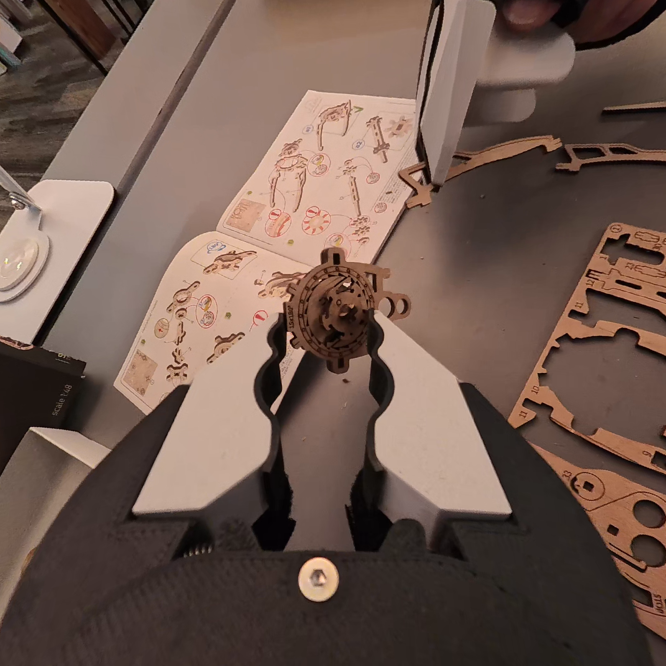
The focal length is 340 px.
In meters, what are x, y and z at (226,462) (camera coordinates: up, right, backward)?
(-0.028, -0.023, -0.071)

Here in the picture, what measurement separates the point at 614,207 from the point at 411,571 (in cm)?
22.2

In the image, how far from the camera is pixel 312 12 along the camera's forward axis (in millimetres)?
354

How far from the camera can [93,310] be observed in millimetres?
298

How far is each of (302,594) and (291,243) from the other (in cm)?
22.7

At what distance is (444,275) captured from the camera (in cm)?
20.4

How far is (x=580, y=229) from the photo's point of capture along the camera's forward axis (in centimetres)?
18.8

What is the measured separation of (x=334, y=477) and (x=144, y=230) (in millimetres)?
283

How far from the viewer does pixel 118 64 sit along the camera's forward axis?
1.532 feet

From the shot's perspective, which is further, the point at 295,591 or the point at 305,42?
the point at 305,42

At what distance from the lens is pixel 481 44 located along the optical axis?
0.141 metres

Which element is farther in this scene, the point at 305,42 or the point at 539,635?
the point at 305,42

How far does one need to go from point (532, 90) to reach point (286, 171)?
174mm

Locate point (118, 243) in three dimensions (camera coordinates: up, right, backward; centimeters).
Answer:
(8.5, -20.4, -32.2)

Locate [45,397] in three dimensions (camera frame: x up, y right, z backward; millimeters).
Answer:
(-46, -203, -234)

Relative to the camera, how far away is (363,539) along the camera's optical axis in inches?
6.52

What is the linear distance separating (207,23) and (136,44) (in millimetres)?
126

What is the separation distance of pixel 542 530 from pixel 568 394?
12.7cm

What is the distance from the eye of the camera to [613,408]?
6.04 inches

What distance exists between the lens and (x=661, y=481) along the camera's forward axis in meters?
0.139
